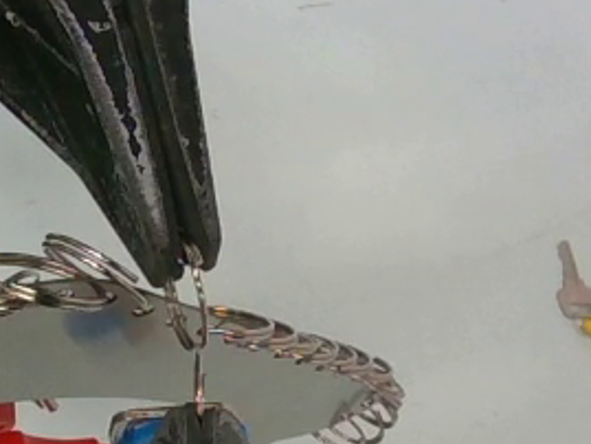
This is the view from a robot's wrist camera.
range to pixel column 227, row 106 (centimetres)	51.7
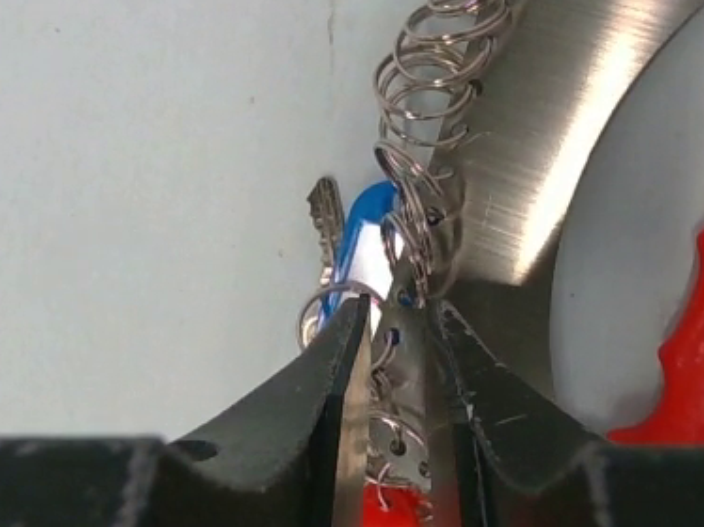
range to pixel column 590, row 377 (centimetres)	15.9
